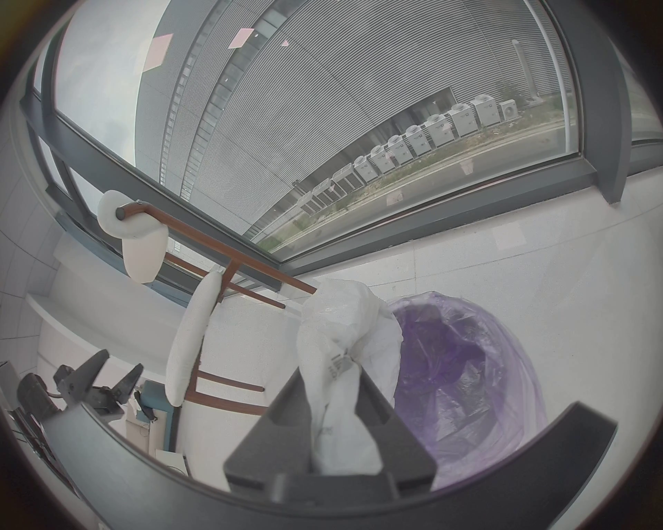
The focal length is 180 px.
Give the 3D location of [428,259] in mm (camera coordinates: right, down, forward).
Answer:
(288, -16, 489)

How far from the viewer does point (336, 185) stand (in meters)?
0.53

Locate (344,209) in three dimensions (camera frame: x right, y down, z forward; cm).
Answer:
(4.8, -19.6, 61.3)

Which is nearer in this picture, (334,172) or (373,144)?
(373,144)

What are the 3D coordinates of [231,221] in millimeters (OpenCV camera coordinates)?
(-486, -216, 797)

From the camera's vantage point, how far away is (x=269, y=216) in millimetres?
722

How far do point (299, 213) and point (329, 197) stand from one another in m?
0.15

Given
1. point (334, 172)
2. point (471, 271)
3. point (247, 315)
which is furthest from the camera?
point (247, 315)

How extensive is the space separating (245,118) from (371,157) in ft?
1.19

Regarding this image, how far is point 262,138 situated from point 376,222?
0.46 metres

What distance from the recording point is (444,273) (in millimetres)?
437

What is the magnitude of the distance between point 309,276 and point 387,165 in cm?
61.2

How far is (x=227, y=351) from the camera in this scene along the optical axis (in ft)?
3.92

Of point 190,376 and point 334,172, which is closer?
point 190,376

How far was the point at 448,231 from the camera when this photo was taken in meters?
0.48

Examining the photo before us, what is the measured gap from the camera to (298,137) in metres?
0.41

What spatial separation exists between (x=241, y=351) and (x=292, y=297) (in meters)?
0.57

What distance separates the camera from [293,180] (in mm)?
544

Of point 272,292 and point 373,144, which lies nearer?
point 373,144

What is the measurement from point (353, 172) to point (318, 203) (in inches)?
6.99

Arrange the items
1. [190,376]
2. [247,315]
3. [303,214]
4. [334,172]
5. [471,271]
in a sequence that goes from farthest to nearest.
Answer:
[247,315] > [303,214] > [334,172] > [471,271] > [190,376]

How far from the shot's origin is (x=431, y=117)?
30.2 cm

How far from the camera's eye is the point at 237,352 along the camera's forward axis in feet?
3.50
